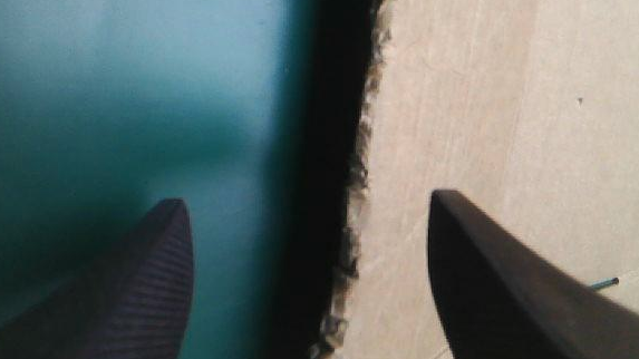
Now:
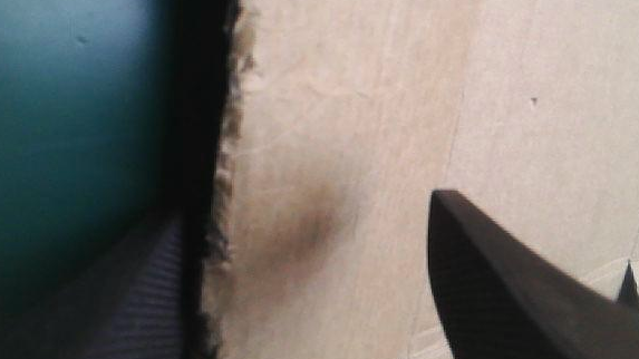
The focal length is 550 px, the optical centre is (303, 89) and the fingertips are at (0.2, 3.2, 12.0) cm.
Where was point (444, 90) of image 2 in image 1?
[511, 81]
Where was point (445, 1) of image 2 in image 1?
[513, 6]
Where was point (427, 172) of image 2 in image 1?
[497, 151]
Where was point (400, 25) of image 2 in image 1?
[483, 21]
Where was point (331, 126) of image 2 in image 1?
[436, 94]
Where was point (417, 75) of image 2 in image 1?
[494, 63]
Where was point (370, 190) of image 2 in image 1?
[460, 153]
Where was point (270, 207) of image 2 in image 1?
[395, 151]
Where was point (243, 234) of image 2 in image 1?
[378, 168]
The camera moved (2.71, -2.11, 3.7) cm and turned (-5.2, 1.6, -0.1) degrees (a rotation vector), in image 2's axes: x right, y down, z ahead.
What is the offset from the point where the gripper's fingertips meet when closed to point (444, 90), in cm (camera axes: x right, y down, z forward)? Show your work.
Same point in image 1: (511, 81)
Lens distortion: small
With the camera's turn undone = (511, 81) rotated by (5.2, -1.6, 0.1) degrees = (495, 32)
Shift in y = 32 − 90 = -58 px
Pixels from centre = 32 − 89 = -57 px
Depth = (focal length × move down − pixels from centre × move ahead) / shift = (550 × (-2.11) − (-57) × 3.7) / (-58) = (-1160.5 − (-210.9)) / (-58) = -949.6 / (-58) = 16.4 cm
Right of the camera = (x − centre x) × depth / focal length = (444 − 303) × 16.4 / 550 = 4.2 cm
Down from the camera = (y − centre y) × depth / focal length = (90 − 89) × 16.4 / 550 = 0.0 cm
Offset = (right, down, depth) − fingertips = (4.2, 0.0, 16.4) − (0.2, 3.2, 12.0) = (4.0, -3.2, 4.4) cm
Is that point where the fingertips would close? no
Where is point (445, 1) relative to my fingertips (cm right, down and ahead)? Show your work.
Same point in image 1: (513, 6)
Lens distortion: small
With the camera's turn undone = (513, 6) rotated by (5.2, -1.6, 0.1) degrees = (499, -44)
Shift in x = 499 − 445 = 54 px
Pixels from centre = 499 − 303 = 196 px
Depth = (focal length × move right − pixels from centre × move ahead) / shift = (550 × 2.71 − 196 × 3.7) / 54 = (1490.5 − 725.2) / 54 = 765.3 / 54 = 14.2 cm
Right of the camera = (x − centre x) × depth / focal length = (445 − 303) × 14.2 / 550 = 3.7 cm
Down from the camera = (y − centre y) × depth / focal length = (1 − 89) × 14.2 / 550 = -2.3 cm
Offset = (right, down, depth) − fingertips = (3.7, -2.3, 14.2) − (0.2, 3.2, 12.0) = (3.5, -5.5, 2.2) cm
Is that point where the fingertips would close? no
